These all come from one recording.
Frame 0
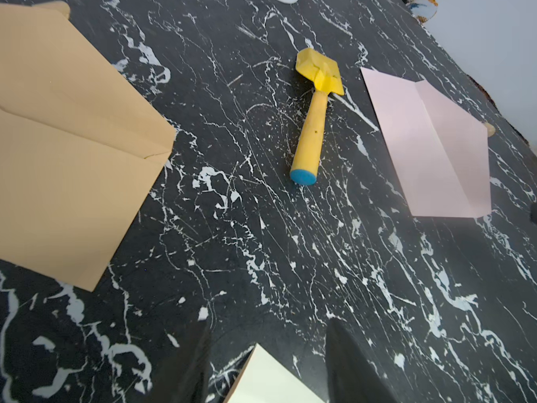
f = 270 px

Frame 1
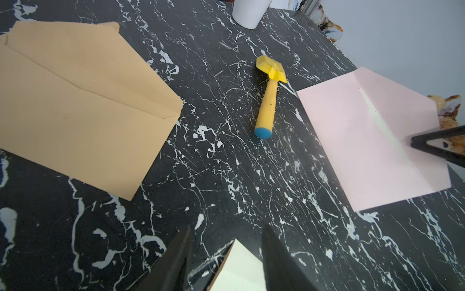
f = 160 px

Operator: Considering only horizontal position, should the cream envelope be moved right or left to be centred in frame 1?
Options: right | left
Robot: left
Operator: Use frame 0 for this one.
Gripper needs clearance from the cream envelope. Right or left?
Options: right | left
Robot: left
